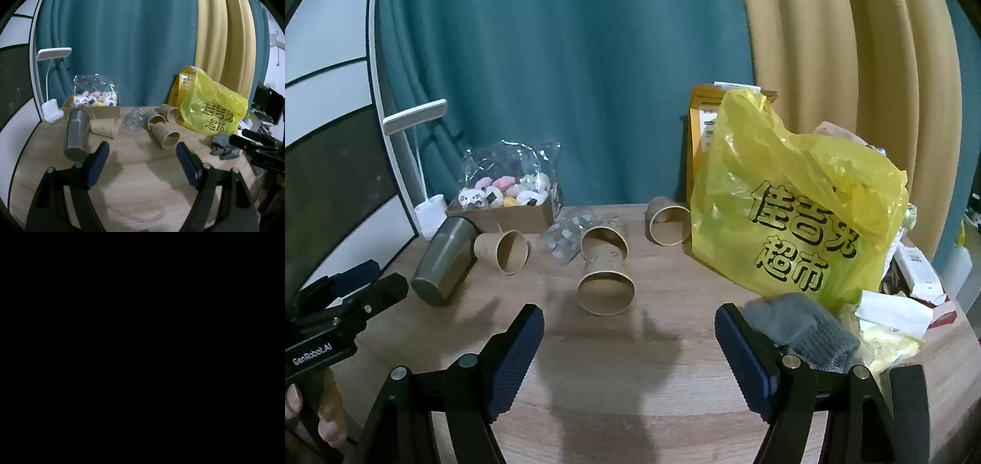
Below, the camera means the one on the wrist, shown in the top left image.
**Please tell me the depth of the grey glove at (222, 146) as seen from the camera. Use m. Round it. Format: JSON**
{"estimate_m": 0.32}

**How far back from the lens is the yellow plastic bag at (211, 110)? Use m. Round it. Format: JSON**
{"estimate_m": 0.42}

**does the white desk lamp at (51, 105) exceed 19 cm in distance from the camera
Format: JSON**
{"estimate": true}

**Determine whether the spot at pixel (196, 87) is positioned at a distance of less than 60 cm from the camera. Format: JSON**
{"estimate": true}

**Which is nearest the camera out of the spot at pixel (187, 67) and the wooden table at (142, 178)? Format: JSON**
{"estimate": "wooden table at (142, 178)"}

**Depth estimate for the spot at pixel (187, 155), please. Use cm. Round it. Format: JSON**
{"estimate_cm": 9}

